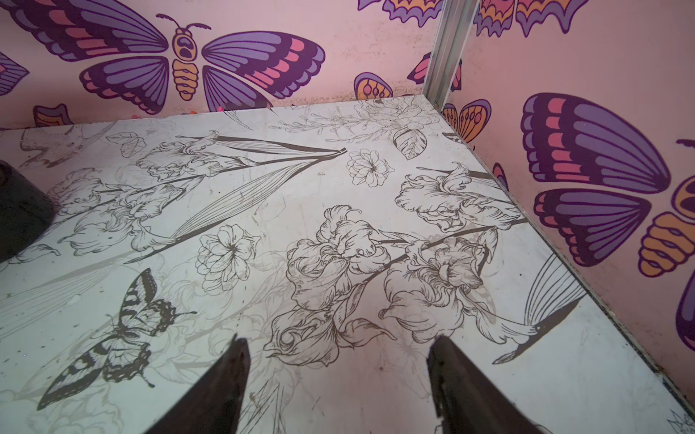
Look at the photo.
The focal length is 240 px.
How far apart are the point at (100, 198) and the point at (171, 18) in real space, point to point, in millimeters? It's about 228 millimeters.
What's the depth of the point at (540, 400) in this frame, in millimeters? Somewhere near 161 millimeters.
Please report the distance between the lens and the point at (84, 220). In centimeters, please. 23.7 centimeters, roughly.
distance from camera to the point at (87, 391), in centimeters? Somewhere near 15.4 centimeters.
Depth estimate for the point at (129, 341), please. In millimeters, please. 172 millimeters, roughly.
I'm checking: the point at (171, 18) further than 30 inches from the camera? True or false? false
